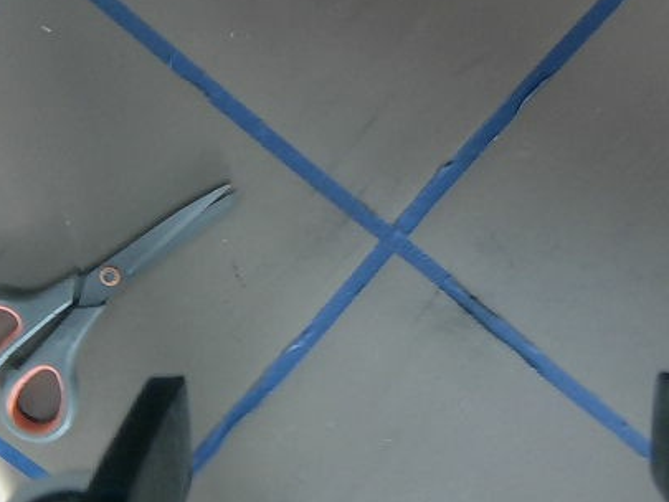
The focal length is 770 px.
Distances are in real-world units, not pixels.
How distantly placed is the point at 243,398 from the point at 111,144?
156 millimetres

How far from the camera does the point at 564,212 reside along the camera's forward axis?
0.400 m

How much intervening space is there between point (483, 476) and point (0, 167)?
312mm

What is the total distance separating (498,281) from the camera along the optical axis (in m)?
0.412

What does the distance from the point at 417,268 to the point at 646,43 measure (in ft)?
0.536

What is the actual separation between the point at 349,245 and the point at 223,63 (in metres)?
0.114

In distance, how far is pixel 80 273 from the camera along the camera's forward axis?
419 millimetres

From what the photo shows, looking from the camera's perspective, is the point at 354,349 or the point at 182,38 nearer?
the point at 182,38

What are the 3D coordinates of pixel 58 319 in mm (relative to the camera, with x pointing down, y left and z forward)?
(36, 148, 424)

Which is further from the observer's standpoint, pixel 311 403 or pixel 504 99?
pixel 311 403

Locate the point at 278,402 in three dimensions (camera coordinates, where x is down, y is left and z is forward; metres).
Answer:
(0.083, 0.031, 0.437)

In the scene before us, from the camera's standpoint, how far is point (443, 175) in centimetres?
39.7

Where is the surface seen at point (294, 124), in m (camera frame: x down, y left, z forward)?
(-0.065, 0.020, 0.393)

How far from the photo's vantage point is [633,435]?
43.5 cm

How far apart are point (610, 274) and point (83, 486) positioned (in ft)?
1.144

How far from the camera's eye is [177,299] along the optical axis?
1.383 ft

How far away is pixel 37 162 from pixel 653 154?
318 millimetres

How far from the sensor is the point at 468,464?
1.455 ft

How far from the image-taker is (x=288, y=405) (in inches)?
17.20

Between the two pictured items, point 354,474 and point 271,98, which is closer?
point 271,98

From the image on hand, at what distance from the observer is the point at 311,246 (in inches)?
16.17
